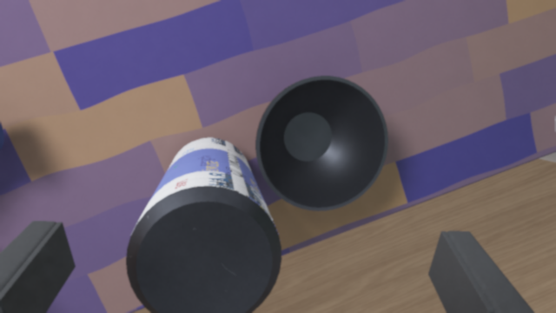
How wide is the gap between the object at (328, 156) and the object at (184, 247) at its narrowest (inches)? 0.2 inches.
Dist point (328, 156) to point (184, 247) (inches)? 6.2 inches.
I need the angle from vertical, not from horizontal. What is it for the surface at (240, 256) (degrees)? 90 degrees.
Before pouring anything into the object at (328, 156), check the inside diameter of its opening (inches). 3.0 inches.
